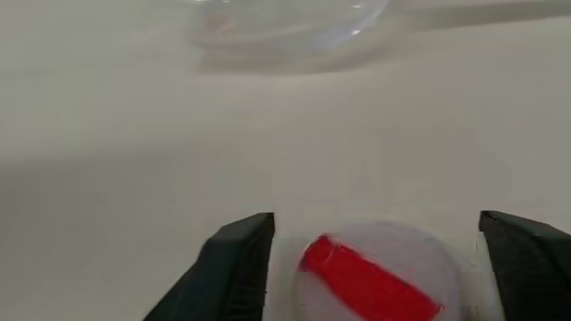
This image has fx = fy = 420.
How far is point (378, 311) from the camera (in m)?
0.083
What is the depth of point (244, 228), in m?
0.085
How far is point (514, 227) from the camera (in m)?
0.082
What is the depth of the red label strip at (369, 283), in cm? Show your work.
Physical size ≈ 1.1 cm
Edges: (352, 310), (381, 267)
Size in the image = √((381 - 352)² + (310 - 267)²) = 52 px
Distance from the camera = focal length · physical size / size in the image = 420 · 1.1 / 52 = 8.9 cm
